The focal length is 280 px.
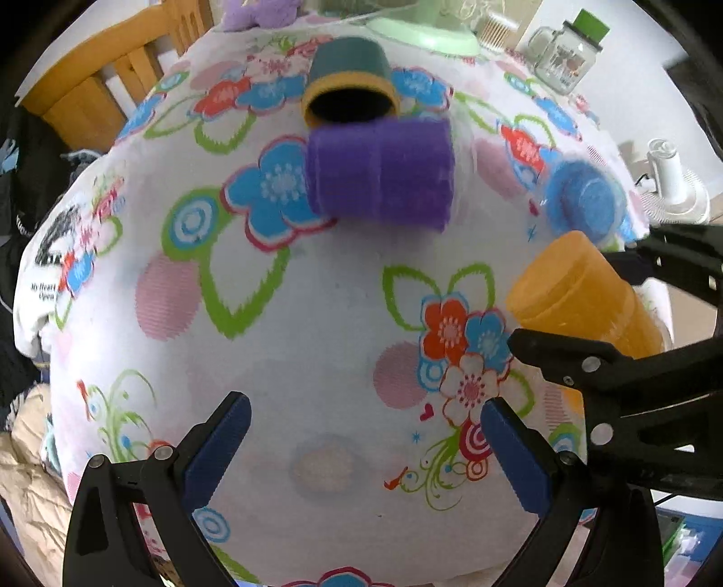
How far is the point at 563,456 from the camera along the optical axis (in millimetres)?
61

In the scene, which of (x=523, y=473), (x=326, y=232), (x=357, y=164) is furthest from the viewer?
(x=326, y=232)

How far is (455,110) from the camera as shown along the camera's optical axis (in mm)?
202

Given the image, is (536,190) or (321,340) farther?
(536,190)

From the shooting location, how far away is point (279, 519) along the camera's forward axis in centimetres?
12.8

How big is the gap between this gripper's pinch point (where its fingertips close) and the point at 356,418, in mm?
28

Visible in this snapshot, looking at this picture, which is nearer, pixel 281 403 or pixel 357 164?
pixel 357 164

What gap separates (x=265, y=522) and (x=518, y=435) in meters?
0.149

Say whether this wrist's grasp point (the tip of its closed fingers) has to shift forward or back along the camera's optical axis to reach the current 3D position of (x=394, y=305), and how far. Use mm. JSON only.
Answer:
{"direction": "forward", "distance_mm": 29}

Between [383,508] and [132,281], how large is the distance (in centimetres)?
22.1

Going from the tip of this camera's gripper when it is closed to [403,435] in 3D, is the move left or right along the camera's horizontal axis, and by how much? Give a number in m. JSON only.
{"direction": "right", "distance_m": 0.023}

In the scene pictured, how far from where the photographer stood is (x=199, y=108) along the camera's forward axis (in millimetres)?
175

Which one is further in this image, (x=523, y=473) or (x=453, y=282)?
(x=453, y=282)

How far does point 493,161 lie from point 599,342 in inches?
7.38

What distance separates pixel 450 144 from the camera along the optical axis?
10.4cm

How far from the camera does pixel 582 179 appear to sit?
5.90 inches

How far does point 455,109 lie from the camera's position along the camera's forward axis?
0.664 feet

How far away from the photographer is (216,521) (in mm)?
121

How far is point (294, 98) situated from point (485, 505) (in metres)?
0.353

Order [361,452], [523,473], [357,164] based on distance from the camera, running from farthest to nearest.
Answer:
[361,452], [357,164], [523,473]

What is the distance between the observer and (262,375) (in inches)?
5.68

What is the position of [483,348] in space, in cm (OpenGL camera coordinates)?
(7.5, -2.2, -16.1)

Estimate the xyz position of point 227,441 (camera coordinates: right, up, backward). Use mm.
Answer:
(-50, -47, -86)

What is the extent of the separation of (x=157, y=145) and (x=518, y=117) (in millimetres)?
370

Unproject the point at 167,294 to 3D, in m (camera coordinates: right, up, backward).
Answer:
(-0.125, 0.013, -0.145)

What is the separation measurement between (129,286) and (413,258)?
0.641 ft

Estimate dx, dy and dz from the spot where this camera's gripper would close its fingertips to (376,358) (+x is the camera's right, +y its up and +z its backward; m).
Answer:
(0.007, 0.010, -0.023)
